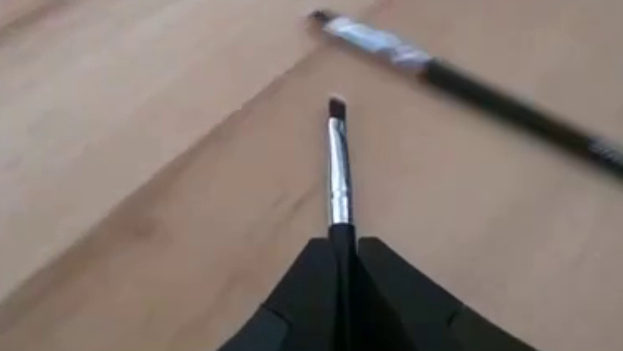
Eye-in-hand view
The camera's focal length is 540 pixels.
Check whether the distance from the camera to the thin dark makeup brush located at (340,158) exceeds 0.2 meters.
no
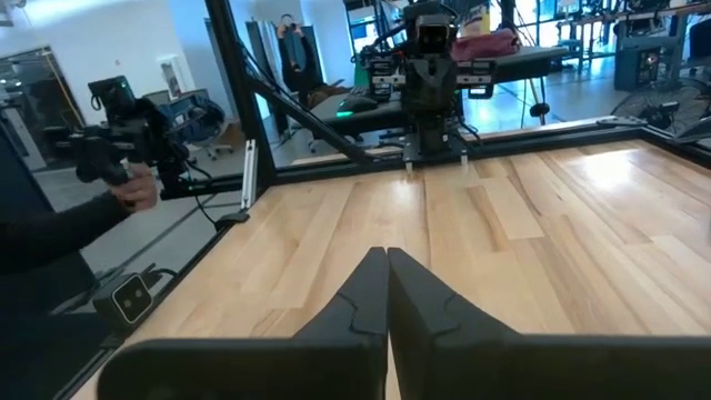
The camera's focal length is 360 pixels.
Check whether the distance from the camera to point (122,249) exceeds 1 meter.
yes
